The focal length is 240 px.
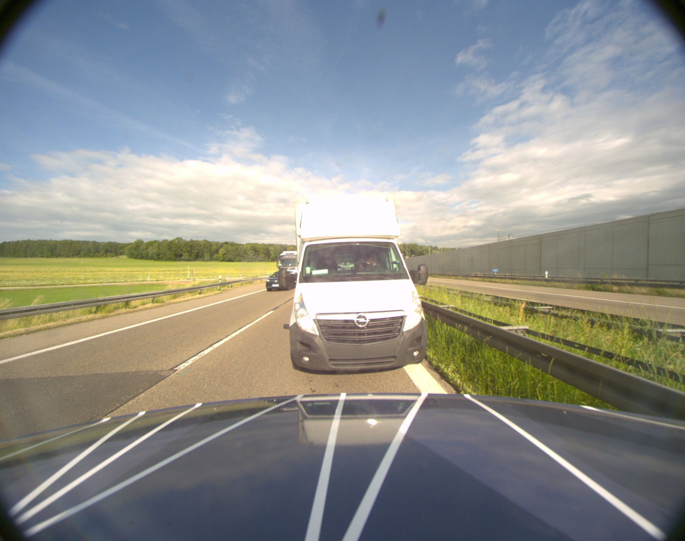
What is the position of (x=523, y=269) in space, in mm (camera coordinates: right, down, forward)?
(24173, -565, 32426)

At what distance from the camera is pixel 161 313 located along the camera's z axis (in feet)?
35.4

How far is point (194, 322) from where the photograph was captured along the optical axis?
850cm

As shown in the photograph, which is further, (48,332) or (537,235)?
(537,235)

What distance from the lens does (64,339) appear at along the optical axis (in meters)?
6.81

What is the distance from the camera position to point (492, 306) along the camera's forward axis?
6929 millimetres

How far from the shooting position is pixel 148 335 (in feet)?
22.8

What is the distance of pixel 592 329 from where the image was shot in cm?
355

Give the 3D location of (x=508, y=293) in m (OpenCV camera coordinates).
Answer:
(10.96, 1.37, 15.99)

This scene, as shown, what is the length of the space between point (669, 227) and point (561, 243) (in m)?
8.73

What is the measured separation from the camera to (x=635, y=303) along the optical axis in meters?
11.3

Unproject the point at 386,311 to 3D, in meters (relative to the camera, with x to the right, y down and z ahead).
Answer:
(0.55, 0.49, 3.11)

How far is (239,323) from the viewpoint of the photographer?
8002mm

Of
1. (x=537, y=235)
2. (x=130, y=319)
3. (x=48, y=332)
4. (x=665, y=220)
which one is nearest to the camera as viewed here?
(x=48, y=332)

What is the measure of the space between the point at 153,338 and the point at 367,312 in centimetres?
656

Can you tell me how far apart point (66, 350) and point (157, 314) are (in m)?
4.82

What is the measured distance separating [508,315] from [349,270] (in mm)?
3836

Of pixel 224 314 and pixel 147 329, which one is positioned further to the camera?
pixel 224 314

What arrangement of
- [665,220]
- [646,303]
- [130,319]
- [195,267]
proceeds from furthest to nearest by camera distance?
[195,267] > [665,220] > [646,303] > [130,319]

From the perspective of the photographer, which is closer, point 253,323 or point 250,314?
point 253,323

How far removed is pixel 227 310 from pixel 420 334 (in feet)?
33.2

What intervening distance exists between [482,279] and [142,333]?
1341 inches

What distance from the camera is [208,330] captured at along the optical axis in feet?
23.4
